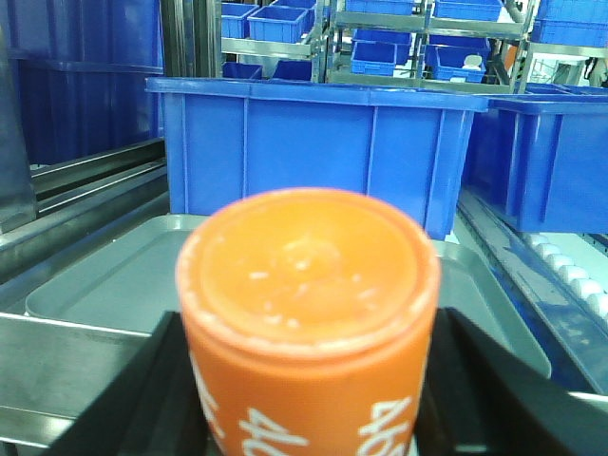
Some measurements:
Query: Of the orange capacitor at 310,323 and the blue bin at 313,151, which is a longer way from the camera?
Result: blue bin
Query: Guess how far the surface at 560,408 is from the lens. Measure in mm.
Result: 69
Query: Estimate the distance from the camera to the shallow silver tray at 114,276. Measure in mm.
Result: 416
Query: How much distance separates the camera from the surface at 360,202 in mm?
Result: 94
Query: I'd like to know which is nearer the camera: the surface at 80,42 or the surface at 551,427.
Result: surface at 551,427
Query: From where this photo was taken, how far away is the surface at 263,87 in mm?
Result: 491
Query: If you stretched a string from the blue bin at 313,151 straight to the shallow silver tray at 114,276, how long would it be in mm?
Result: 238
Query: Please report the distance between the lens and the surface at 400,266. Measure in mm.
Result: 81
